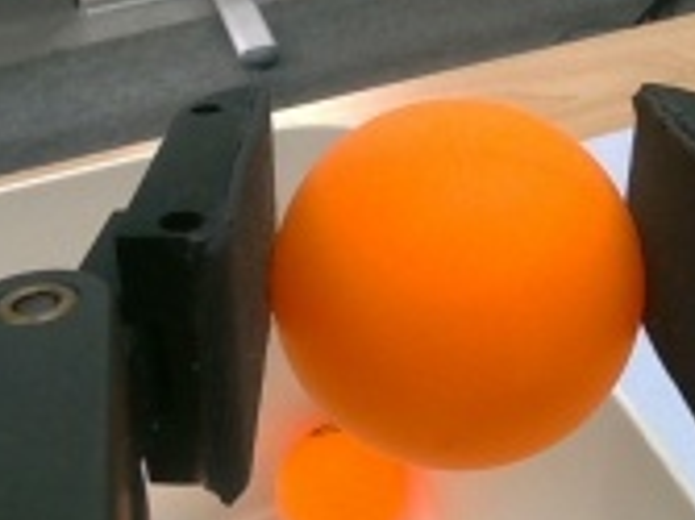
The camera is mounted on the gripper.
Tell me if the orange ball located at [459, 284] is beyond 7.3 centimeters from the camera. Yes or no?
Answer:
Yes.
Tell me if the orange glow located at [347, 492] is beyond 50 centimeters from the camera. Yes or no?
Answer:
No.
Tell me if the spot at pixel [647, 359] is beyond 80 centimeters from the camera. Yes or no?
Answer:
No.
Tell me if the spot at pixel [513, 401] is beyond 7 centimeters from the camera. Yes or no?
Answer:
Yes.
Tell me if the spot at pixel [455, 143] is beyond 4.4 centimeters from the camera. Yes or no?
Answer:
Yes.
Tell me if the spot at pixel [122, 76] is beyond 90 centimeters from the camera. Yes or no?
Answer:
Yes.
